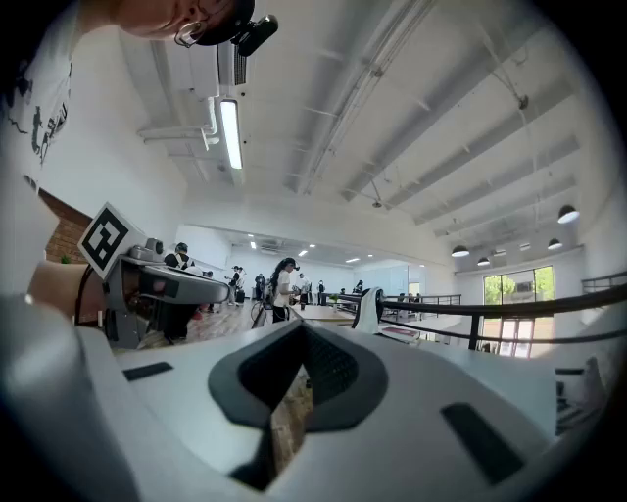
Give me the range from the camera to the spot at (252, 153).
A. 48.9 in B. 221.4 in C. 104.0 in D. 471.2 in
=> C
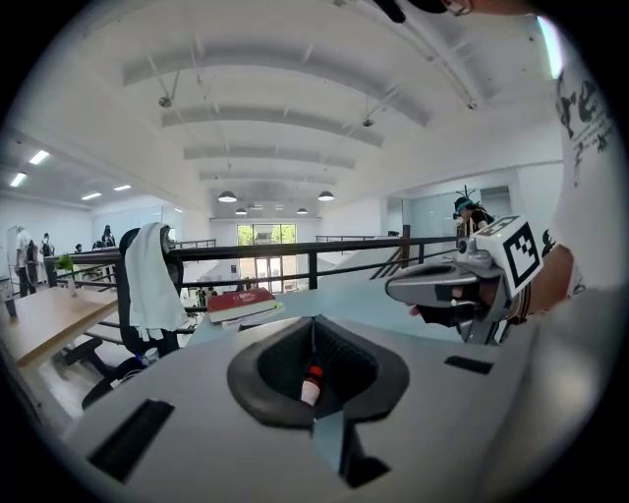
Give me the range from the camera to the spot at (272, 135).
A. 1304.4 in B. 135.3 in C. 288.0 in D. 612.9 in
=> B
